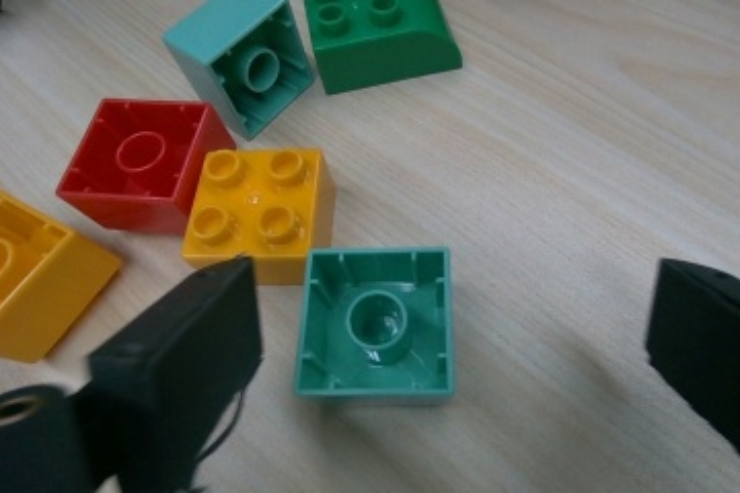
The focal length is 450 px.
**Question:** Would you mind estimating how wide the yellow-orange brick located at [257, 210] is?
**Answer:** 3.5cm

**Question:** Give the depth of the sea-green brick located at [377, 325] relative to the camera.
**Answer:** 11.2cm

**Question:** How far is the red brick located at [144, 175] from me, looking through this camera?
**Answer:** 11.5cm

